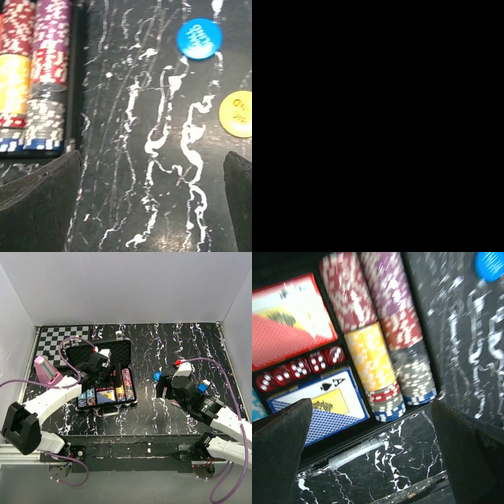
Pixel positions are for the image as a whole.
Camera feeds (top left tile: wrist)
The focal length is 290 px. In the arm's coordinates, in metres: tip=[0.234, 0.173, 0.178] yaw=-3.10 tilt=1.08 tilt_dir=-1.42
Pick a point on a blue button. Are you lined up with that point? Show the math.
Blue button: at (199, 38)
Where the gripper would land, going straight down: (181, 171)
Gap right in the image ≈ 0.024 m
Gap up in the image ≈ 0.148 m
Image right, in the arm's axes = (cos(yaw), sin(yaw)) = (cos(-3.10), sin(-3.10)) = (-0.999, -0.042)
Image up, in the arm's axes = (-sin(yaw), cos(yaw)) = (0.042, -0.999)
Move = gap right * image right + gap up * image up = 0.024 * (-0.999, -0.042) + 0.148 * (0.042, -0.999) = (-0.018, -0.149) m
Goal = tip + move = (0.234, 0.173) + (-0.018, -0.149) = (0.216, 0.024) m
Length of the move = sqrt((-0.018)^2 + (-0.149)^2) = 0.150 m
Lined up (within 0.02 m)? 0.150 >= 0.02, so no
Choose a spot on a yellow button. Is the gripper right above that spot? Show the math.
Yellow button: at (244, 114)
Where the gripper would land, going straight down: (181, 171)
Gap right in the image ≈ 0.068 m
Gap up in the image ≈ 0.059 m
Image right, in the arm's axes = (cos(yaw), sin(yaw)) = (cos(-3.10), sin(-3.10)) = (-0.999, -0.042)
Image up, in the arm's axes = (-sin(yaw), cos(yaw)) = (0.042, -0.999)
Move = gap right * image right + gap up * image up = 0.068 * (-0.999, -0.042) + 0.059 * (0.042, -0.999) = (-0.065, -0.062) m
Goal = tip + move = (0.234, 0.173) + (-0.065, -0.062) = (0.169, 0.111) m
Length of the move = sqrt((-0.065)^2 + (-0.062)^2) = 0.090 m
Lined up (within 0.02 m)? 0.090 >= 0.02, so no
